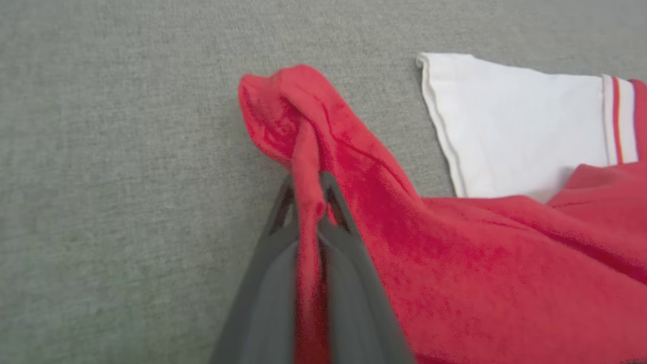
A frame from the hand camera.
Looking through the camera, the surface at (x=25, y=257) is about 9.3 cm away.
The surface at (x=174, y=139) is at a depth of 11.4 cm.
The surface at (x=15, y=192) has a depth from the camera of 9.8 cm.
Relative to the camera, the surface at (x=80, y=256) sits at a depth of 9.7 cm.
